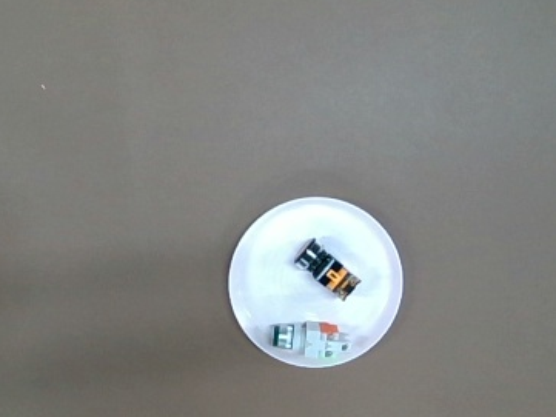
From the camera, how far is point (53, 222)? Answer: 64.5cm
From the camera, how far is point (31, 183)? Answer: 64.2cm
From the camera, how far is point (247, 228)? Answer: 64.5cm
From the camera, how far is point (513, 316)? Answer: 64.9cm
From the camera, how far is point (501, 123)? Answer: 63.6cm
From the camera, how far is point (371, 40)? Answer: 63.1cm
